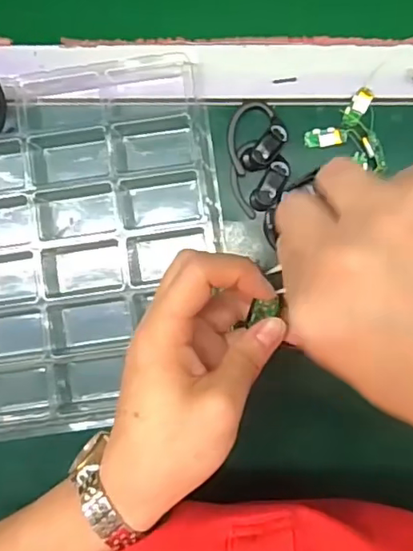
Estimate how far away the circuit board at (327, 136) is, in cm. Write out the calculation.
Opposite edges: (303, 140), (346, 135)
Actual size ~ 3.0 cm
Size in the image = sqrt((346 - 303)**2 + (140 - 135)**2) = 43 px
Focal length ~ 560 px
Depth = focal length * actual size / size in the image = 560 * 3.0 / 43 = 39.1 cm
